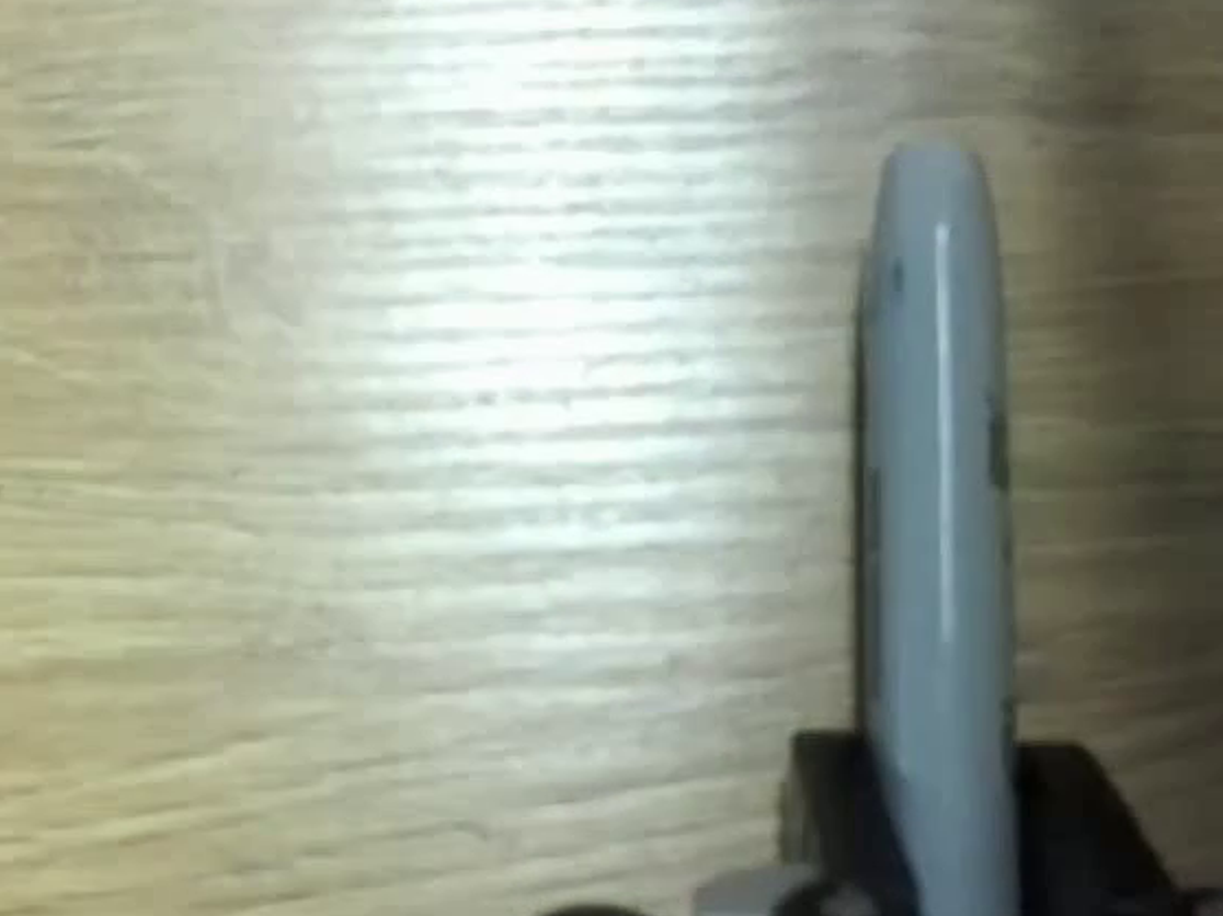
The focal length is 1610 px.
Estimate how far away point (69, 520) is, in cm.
17.6
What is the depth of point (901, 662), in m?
0.154
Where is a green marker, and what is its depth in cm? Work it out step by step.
Pixel: (936, 496)
Opposite edges: (859, 557), (1010, 554)
Apparent size = sqrt((1010 - 859)^2 + (557 - 554)^2) = 151 px
Physical size: about 1.5 cm
Distance = focal length * physical size / apparent size = 1610 * 1.5 / 151 = 16.0 cm
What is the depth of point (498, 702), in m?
0.175
